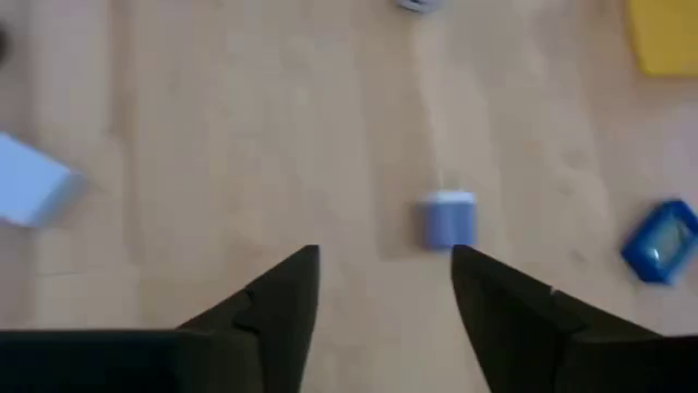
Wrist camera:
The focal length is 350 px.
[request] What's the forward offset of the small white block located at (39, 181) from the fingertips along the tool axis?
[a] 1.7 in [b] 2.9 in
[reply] b
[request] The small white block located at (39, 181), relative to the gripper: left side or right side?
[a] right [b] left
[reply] b
